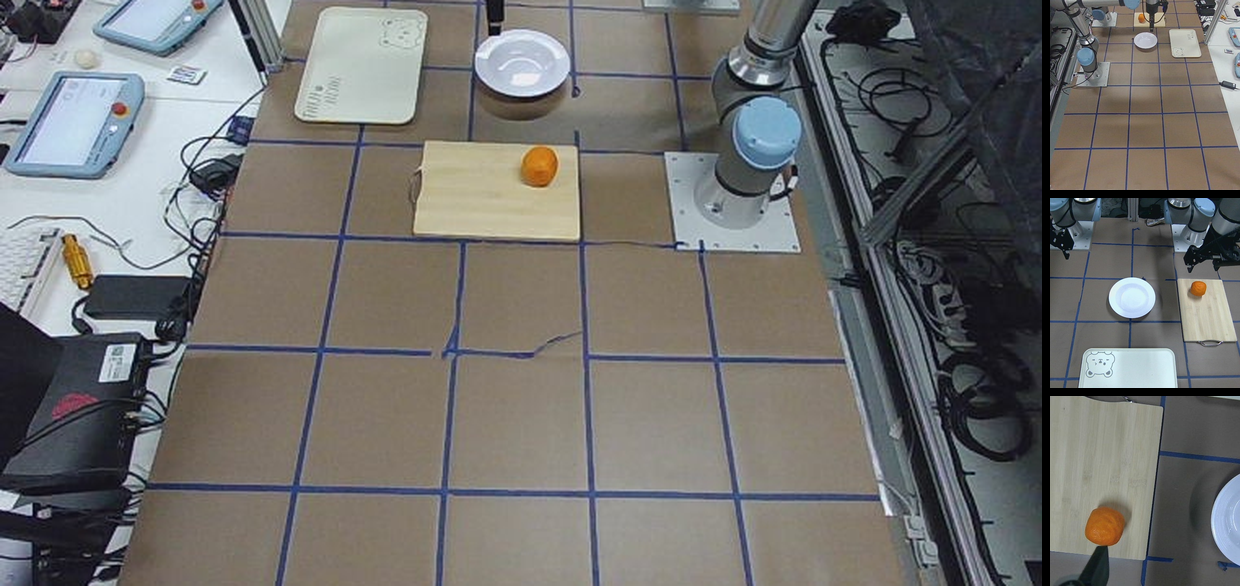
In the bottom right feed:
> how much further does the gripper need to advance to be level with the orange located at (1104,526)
24.7 centimetres.
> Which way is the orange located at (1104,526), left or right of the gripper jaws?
Left.
